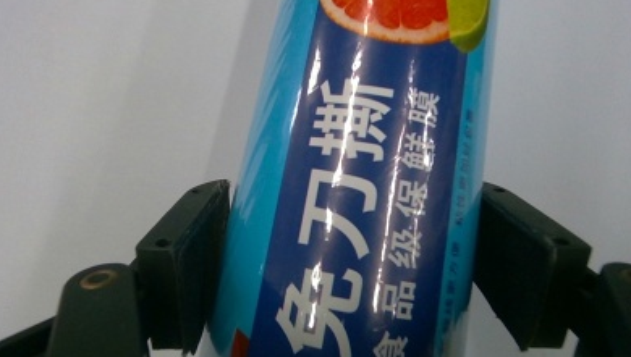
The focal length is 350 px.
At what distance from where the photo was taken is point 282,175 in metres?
0.070

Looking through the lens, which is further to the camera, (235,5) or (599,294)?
(235,5)

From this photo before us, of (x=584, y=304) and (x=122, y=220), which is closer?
(x=584, y=304)

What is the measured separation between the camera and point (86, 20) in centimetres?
16.8

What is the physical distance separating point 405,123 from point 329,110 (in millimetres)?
15

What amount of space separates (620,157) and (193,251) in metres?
0.182

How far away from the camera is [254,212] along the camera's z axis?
71 millimetres

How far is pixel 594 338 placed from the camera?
65mm

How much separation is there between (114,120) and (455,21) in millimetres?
149

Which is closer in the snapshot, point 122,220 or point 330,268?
point 330,268

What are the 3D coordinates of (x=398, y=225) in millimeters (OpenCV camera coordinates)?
(16, 9, 67)

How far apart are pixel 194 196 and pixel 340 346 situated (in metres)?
0.050

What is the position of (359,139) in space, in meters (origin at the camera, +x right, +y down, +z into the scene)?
(0.009, -0.008, 0.069)

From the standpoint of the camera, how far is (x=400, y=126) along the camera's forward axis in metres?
0.070

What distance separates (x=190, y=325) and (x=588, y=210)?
0.548 ft

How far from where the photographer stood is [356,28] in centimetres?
7.2

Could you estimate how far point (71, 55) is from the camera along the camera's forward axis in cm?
16.6

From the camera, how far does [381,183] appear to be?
67 mm

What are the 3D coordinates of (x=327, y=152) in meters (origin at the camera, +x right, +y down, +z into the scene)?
(0.002, -0.005, 0.069)

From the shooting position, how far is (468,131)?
7.3 centimetres

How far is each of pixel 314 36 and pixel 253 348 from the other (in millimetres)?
63
